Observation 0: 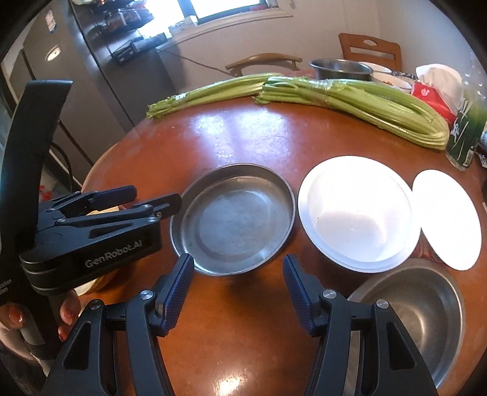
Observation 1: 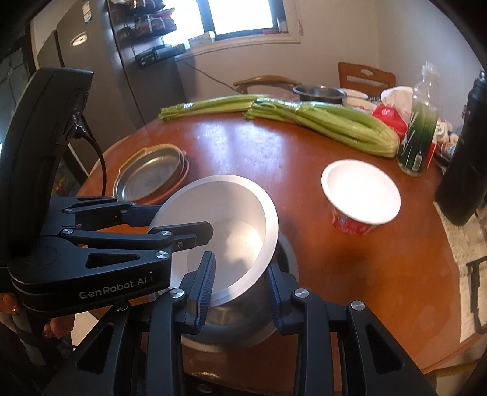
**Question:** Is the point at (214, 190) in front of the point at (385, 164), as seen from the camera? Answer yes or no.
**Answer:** Yes.

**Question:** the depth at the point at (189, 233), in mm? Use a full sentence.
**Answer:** Along the camera's viewing axis, the point at (189, 233) is 130 mm out.

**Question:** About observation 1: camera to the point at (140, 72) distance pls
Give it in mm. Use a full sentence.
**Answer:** In camera coordinates, the point at (140, 72) has a depth of 769 mm.

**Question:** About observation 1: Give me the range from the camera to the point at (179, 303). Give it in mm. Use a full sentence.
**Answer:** From the lens, the point at (179, 303) is about 72 mm away.

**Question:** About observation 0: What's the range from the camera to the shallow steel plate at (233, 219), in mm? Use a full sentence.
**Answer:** The picture puts the shallow steel plate at (233, 219) at a depth of 211 mm.

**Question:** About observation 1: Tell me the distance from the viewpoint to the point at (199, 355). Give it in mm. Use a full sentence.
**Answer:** The distance between the lens and the point at (199, 355) is 146 mm.

